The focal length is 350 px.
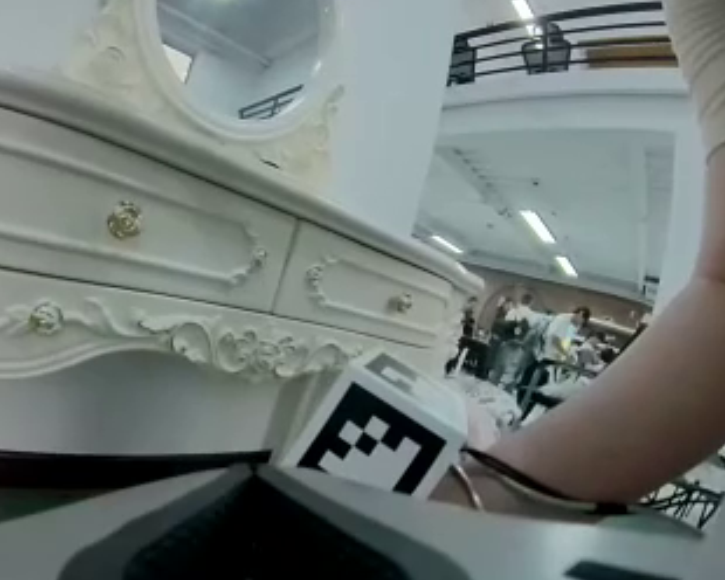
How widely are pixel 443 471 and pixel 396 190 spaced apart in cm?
107.2

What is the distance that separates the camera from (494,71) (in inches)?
125.11

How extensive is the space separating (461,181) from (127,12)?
4.475 metres

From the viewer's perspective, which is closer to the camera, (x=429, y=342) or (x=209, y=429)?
(x=429, y=342)

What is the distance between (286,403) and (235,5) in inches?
41.75

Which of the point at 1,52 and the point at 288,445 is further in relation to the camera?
the point at 288,445

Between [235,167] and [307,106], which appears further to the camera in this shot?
[307,106]

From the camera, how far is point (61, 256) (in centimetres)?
20.7

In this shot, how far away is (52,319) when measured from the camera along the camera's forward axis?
203 mm

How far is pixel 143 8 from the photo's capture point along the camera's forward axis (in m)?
0.476

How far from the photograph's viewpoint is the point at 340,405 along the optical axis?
0.165 m

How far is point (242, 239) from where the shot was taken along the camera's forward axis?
0.351 metres

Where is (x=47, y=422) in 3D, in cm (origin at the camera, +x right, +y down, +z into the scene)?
(-64.7, 29.9, 52.6)

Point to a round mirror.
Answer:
(232,8)

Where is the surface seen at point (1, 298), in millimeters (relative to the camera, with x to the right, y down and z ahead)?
(-265, 7, 173)

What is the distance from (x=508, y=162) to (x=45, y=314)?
4372mm

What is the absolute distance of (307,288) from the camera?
435 millimetres

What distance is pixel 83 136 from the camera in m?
0.197
